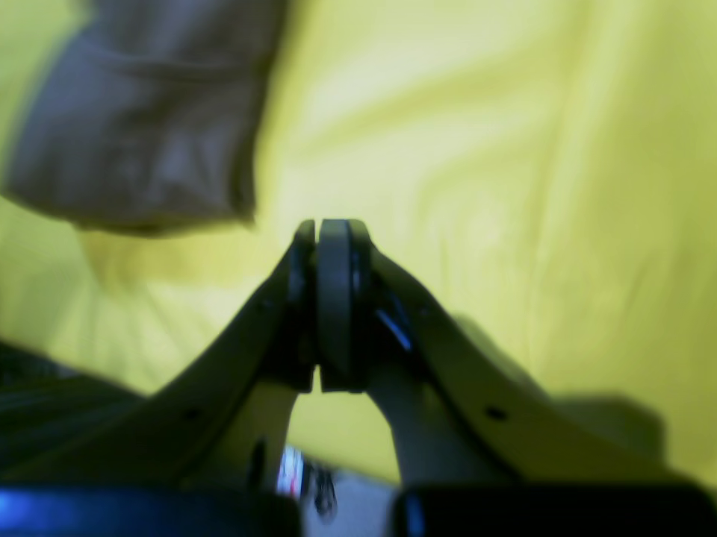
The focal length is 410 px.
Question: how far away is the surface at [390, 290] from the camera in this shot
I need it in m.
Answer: 0.089 m

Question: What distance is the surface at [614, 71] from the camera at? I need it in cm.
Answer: 25.5 cm

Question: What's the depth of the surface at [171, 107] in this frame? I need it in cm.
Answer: 27.9 cm

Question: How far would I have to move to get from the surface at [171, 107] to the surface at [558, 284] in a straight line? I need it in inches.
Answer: 10.9 in

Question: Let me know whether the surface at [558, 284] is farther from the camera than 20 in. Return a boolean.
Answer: false

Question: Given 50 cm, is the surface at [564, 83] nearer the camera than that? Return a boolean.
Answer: true

